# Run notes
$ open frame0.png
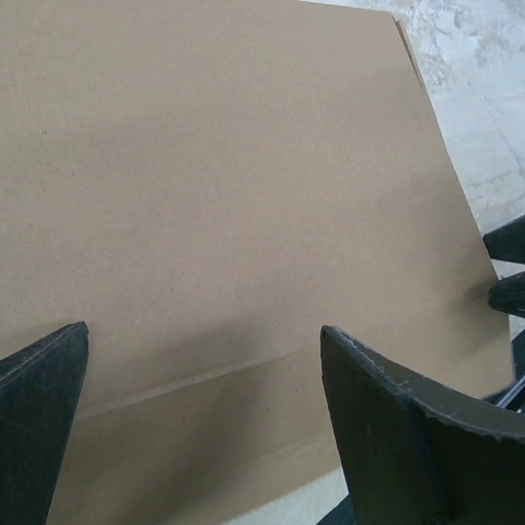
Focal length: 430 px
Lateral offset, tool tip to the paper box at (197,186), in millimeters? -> Close to 3 mm to the left.
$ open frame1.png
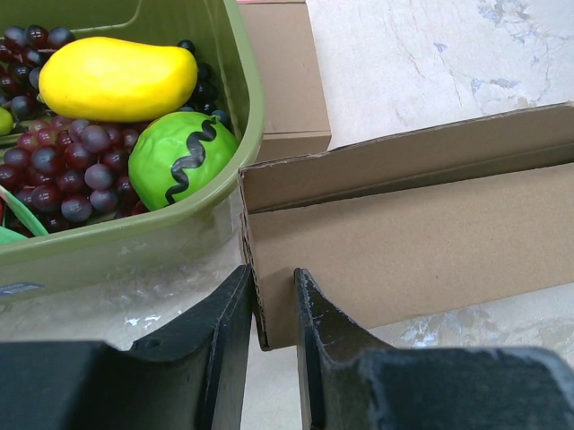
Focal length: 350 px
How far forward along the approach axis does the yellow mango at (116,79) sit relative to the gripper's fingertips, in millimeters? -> 174 mm.
